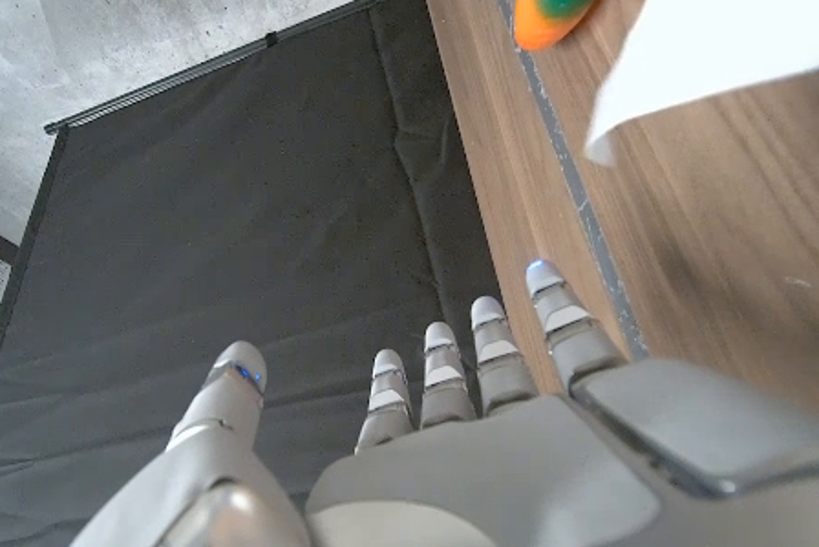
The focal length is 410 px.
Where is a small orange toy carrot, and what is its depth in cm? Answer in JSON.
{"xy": [551, 10], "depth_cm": 20.7}
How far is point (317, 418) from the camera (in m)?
0.490
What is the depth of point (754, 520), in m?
0.048
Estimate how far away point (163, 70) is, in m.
0.904
